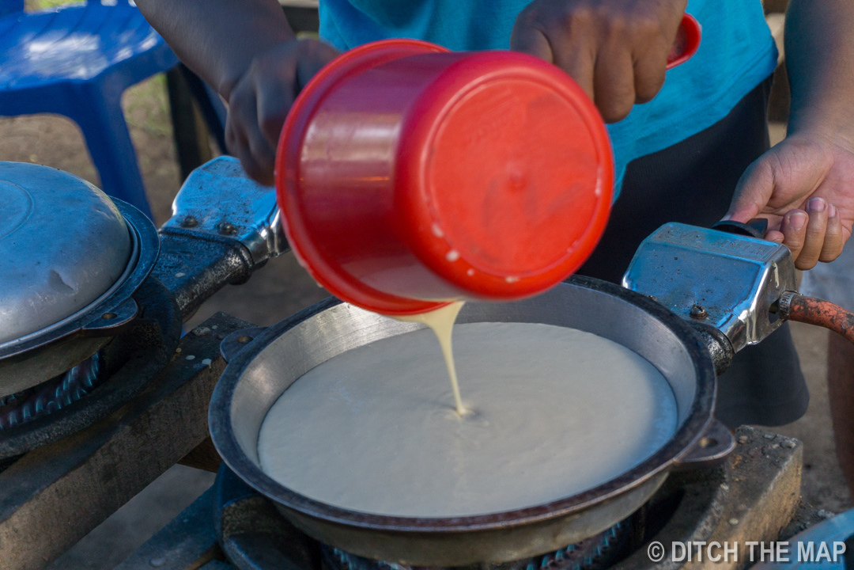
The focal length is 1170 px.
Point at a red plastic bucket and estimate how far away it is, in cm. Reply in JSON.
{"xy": [442, 175], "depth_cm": 53.7}
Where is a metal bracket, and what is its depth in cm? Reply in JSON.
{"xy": [715, 279], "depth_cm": 75.3}
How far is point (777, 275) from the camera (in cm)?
74.7
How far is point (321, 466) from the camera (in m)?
0.688
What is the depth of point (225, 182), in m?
0.938
